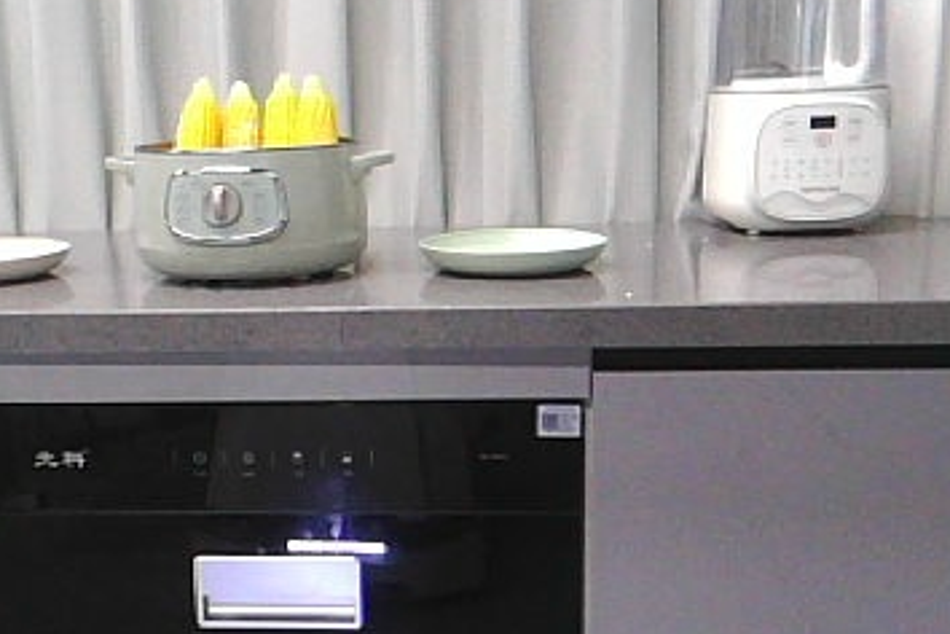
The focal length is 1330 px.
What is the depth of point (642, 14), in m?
1.690
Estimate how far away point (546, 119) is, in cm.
176.1
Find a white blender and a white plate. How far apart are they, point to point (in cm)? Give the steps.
White blender: pixel (795, 122), depth ≈ 151.8 cm
White plate: pixel (497, 259), depth ≈ 130.8 cm
Difference in the image plane ≈ 39.9 cm
Depth difference = 151.8 − 130.8 = 21.0 cm
Straight-line distance = √(difference in the image plane² + depth difference²) = √(39.9² + 21.0²) = 45.1 cm
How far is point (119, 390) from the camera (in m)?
1.245
